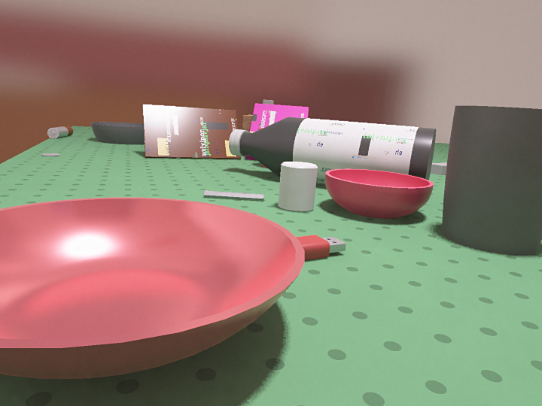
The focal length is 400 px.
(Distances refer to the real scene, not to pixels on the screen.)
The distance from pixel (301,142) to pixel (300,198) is 11cm.
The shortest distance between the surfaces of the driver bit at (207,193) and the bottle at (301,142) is 8cm.
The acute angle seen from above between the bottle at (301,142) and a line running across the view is 25 deg.
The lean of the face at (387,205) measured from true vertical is 29 deg.
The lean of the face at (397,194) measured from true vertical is 4 deg.
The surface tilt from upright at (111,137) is 21 deg.
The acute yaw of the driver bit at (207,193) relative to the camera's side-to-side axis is 1 deg.
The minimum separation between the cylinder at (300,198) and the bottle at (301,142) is 7cm.
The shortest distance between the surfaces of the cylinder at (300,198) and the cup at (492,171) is 9cm.
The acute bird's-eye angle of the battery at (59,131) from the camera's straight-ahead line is 7 deg.
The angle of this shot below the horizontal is 13 deg.
